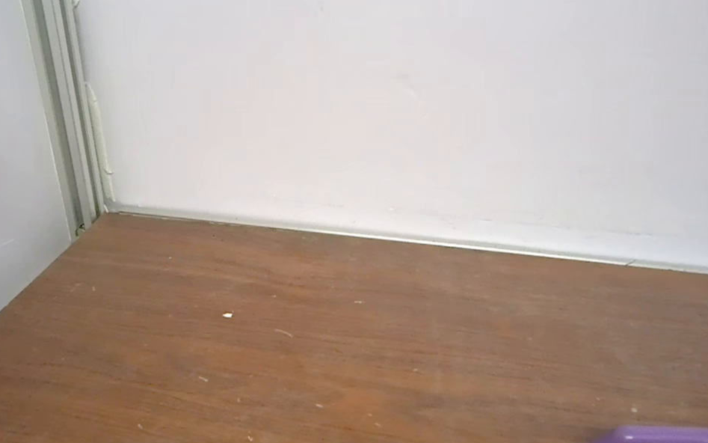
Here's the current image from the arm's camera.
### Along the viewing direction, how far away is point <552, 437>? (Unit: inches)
12.5 in

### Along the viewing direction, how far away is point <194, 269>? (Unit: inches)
17.6 in

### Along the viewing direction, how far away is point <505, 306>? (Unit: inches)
17.7 in

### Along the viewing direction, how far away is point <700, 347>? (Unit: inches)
16.8 in

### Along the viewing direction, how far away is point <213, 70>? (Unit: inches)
19.6 in

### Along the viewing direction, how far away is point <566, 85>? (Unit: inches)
19.3 in

